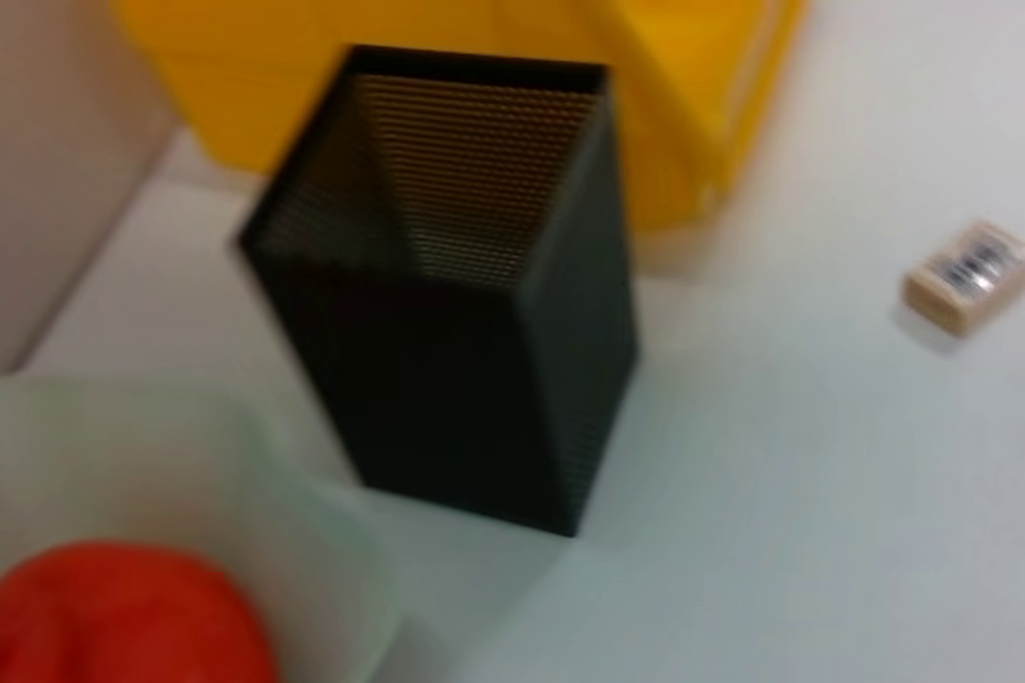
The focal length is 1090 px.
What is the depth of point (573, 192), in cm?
25.5
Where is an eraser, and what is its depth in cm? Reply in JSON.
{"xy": [966, 279], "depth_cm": 33.5}
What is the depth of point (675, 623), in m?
0.30
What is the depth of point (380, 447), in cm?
31.8
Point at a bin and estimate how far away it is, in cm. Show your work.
Location: (465, 63)
Edge pixels: (422, 501), (457, 51)
Size in the image = sqrt((457 - 422)^2 + (501 - 51)^2) = 451 px
Actual size: about 13.0 cm
Depth = focal length * actual size / size in the image = 1090 * 13.0 / 451 = 31.4 cm
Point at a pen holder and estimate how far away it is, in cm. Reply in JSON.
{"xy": [453, 303], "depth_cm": 24.6}
